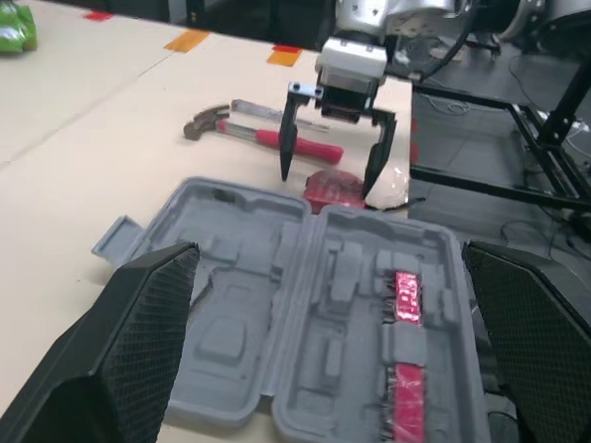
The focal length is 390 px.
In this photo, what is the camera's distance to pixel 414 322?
0.879 feet

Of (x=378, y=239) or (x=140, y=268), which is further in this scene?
(x=378, y=239)

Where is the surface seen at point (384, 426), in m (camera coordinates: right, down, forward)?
(0.051, 0.117, 0.221)

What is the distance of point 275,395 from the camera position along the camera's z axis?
0.716 ft

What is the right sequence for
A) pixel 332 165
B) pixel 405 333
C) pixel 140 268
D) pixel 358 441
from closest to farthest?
pixel 140 268, pixel 358 441, pixel 405 333, pixel 332 165

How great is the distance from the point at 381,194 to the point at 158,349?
0.350 meters

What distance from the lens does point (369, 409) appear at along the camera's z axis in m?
0.228

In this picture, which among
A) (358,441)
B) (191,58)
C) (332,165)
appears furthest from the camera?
(191,58)

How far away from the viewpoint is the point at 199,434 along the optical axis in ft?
0.688

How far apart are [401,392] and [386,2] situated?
292mm

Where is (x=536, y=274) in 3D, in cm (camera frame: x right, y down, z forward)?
(4.6, 1.0, 7.4)

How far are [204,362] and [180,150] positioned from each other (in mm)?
252

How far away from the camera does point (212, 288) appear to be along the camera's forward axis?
0.903 feet

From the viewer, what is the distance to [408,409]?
0.220 meters

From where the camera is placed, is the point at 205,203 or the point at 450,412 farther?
the point at 205,203

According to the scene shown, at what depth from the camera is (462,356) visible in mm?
255

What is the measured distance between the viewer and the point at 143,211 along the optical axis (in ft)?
1.101

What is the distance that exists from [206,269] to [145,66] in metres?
0.423

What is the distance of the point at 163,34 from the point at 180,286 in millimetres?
726

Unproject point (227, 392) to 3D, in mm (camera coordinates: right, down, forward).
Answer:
(-39, 98, 222)

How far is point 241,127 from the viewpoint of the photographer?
455mm

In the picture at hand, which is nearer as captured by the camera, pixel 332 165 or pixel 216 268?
pixel 216 268

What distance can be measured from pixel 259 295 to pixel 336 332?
59 mm
